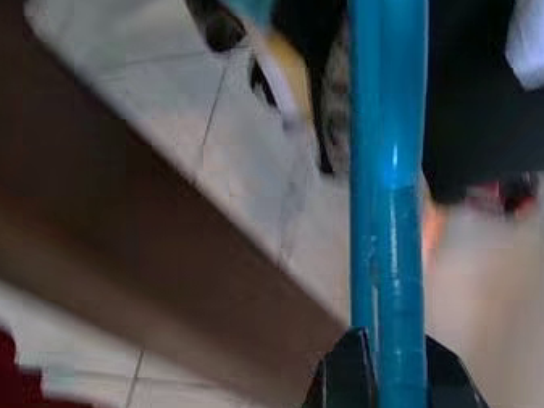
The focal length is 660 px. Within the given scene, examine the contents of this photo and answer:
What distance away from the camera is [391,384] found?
3.02 inches

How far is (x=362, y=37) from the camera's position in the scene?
9.3 centimetres

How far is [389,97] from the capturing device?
0.293ft

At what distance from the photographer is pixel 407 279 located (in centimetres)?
8.2

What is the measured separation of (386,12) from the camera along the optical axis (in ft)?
0.293

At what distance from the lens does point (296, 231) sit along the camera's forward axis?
93.8cm

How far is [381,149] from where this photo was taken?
8.9 centimetres

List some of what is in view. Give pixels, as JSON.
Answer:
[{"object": "blue hanger", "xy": [388, 163]}]

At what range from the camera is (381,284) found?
0.272ft
